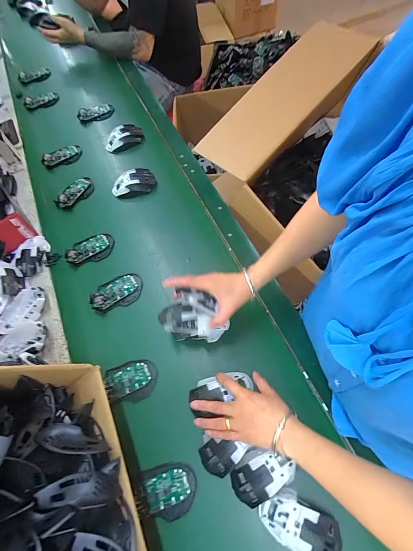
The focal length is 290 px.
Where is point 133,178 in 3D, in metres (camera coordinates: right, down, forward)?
(-0.191, -0.252, 0.747)

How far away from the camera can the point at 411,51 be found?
0.179 m

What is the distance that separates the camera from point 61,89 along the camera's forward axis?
1.046 meters

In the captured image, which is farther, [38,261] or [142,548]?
[38,261]

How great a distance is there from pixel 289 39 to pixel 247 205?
120.8cm

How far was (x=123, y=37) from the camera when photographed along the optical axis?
1.026 meters

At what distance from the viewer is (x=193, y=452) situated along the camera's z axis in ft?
1.623

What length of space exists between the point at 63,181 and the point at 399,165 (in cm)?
83.2

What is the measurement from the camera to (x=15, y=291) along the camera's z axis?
0.625 m

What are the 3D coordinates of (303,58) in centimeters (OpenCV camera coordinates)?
(27.4, -61.6, 81.3)

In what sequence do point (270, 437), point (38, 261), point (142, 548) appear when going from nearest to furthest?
point (142, 548) < point (270, 437) < point (38, 261)

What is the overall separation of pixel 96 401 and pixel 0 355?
9.53 inches

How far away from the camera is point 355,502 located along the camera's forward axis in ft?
1.007

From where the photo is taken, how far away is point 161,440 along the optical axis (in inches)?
19.79

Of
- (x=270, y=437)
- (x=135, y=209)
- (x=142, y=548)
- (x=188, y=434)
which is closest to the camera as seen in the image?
(x=142, y=548)

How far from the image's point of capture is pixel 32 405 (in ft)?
1.342

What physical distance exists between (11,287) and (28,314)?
0.080 meters

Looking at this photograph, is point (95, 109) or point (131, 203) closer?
point (131, 203)

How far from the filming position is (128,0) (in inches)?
46.79

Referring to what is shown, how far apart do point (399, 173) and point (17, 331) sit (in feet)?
2.231

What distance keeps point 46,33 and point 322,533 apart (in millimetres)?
1570

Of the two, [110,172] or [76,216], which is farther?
[110,172]

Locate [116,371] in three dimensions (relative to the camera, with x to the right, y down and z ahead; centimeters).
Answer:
(-17.3, 18.5, 55.4)
